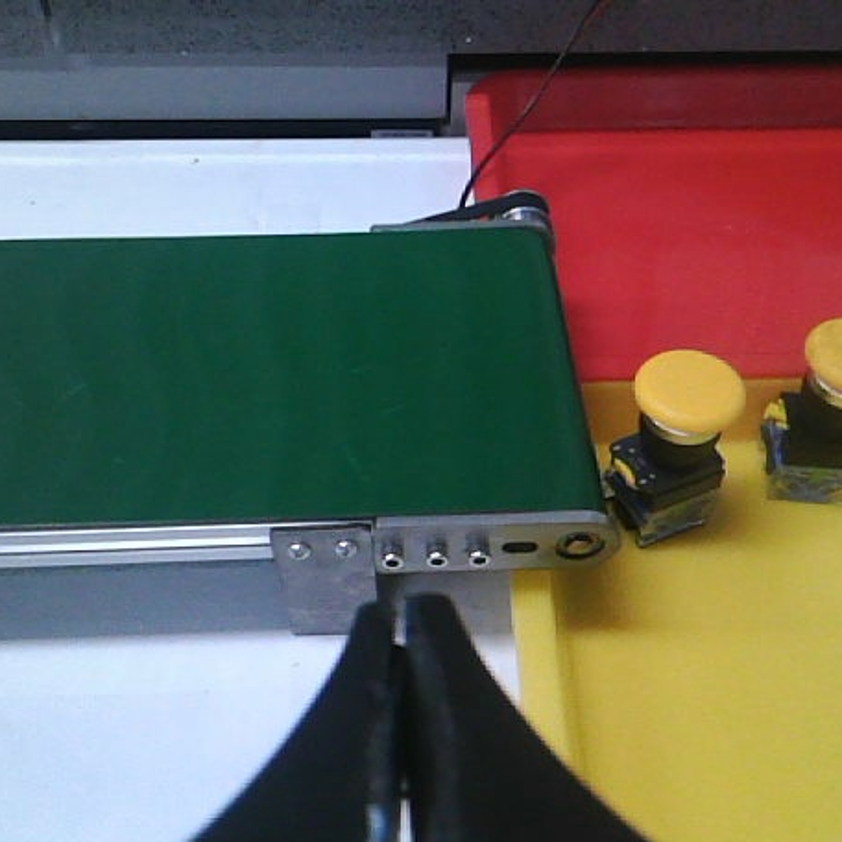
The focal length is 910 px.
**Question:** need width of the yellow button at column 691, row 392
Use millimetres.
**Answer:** 37 millimetres

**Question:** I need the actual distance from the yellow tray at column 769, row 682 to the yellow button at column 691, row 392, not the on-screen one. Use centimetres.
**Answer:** 10.8 centimetres

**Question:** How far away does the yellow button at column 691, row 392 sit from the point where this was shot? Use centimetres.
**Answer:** 31.6 centimetres

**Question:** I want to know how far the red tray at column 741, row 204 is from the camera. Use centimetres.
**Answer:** 51.1 centimetres

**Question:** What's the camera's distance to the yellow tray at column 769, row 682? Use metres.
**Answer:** 0.326 metres

